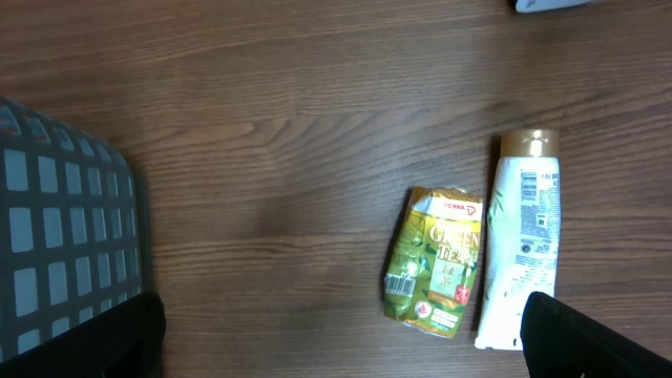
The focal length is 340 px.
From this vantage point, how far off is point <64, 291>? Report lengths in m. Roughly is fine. 0.22 m
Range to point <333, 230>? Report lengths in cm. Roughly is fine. 36 cm
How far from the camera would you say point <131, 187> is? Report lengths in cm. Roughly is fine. 33 cm
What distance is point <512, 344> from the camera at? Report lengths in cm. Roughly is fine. 32 cm
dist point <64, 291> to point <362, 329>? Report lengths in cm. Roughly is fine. 25 cm
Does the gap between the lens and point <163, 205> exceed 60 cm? no
